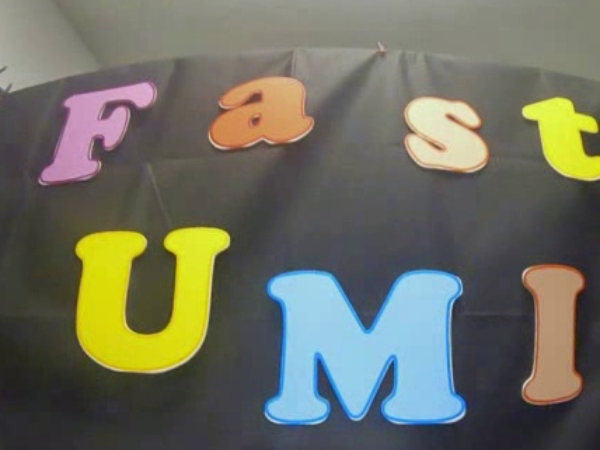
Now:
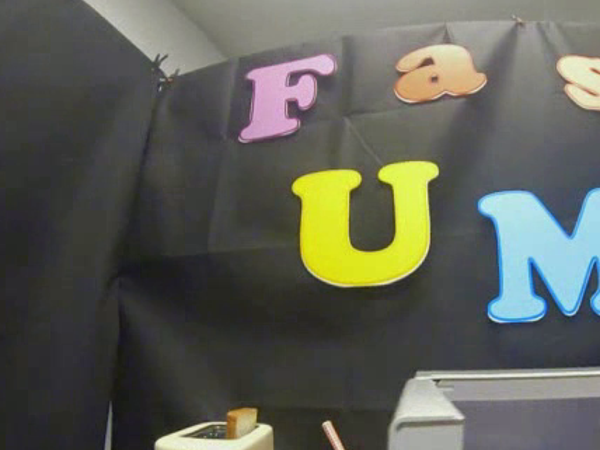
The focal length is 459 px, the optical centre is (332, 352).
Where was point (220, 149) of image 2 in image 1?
[20, 190]
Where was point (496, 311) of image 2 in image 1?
[274, 411]
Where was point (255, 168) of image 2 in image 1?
[51, 218]
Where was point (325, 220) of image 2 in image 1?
[104, 292]
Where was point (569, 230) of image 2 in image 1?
[368, 322]
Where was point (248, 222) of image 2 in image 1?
[34, 282]
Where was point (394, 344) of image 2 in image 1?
[168, 437]
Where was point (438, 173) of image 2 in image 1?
[228, 243]
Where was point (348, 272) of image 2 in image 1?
[121, 356]
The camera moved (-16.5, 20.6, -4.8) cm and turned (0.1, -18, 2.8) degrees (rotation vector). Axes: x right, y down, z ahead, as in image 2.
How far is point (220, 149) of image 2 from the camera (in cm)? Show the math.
Match in image 1: (20, 190)
Lens distortion: too large to triangulate
Estimated depth ~ 106.7 cm
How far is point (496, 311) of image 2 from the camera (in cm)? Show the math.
Match in image 1: (274, 411)
Lens distortion: too large to triangulate
Estimated depth ~ 83.5 cm
